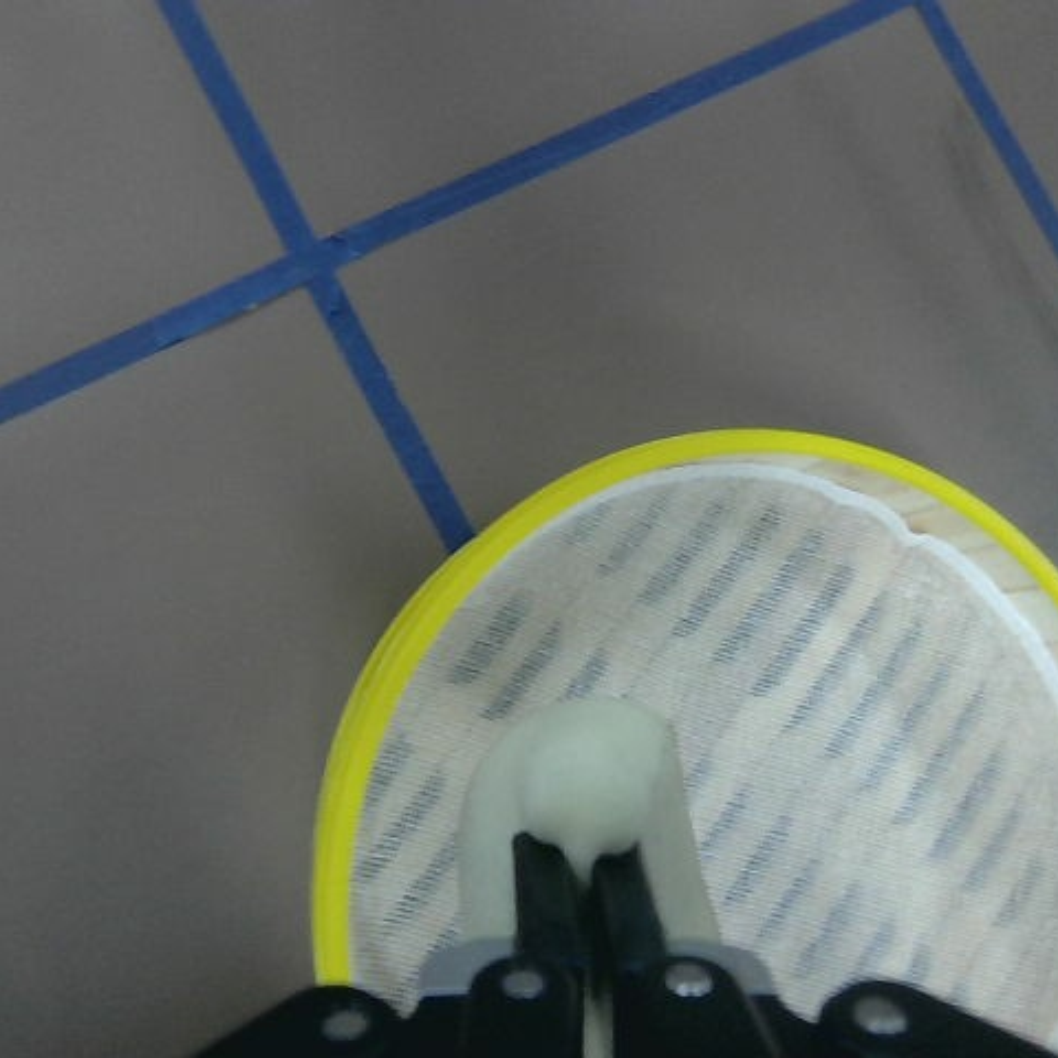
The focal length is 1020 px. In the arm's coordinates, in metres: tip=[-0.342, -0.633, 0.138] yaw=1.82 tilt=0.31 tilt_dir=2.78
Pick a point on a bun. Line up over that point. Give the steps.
Bun: pixel (583, 776)
Going straight down, the gripper lands at: (466, 812)
Error right in the picture ≈ -0.002 m
Error up in the picture ≈ 0.020 m
Picture right, in the arm's axes = (cos(yaw), sin(yaw)) = (cos(1.82), sin(1.82)) = (-0.247, 0.969)
Picture up, in the arm's axes = (-sin(yaw), cos(yaw)) = (-0.969, -0.247)
Move = error right × picture right + error up × picture up = -0.002 × (-0.247, 0.969) + 0.020 × (-0.969, -0.247) = (-0.019, -0.007) m
New position = tip + move = (-0.342, -0.633) + (-0.019, -0.007) = (-0.361, -0.640) m
Distance to move = √((-0.019)² + (-0.007)²) = 0.02025 m
Lined up already (within 0.02 m)? 0.02025 ≥ 0.02, so no
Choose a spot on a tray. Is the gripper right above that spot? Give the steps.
Tray: pixel (375, 684)
Going straight down, the gripper lands at: (466, 812)
Error right in the picture ≈ -0.027 m
Error up in the picture ≈ 0.034 m
Picture right, in the arm's axes = (cos(yaw), sin(yaw)) = (cos(1.82), sin(1.82)) = (-0.247, 0.969)
Picture up, in the arm's axes = (-sin(yaw), cos(yaw)) = (-0.969, -0.247)
Move = error right × picture right + error up × picture up = -0.027 × (-0.247, 0.969) + 0.034 × (-0.969, -0.247) = (-0.026, -0.035) m
New position = tip + move = (-0.342, -0.633) + (-0.026, -0.035) = (-0.368, -0.668) m
Distance to move = √((-0.026)² + (-0.035)²) = 0.044 m
Lined up (within 0.02 m)? 0.044 ≥ 0.02, so no
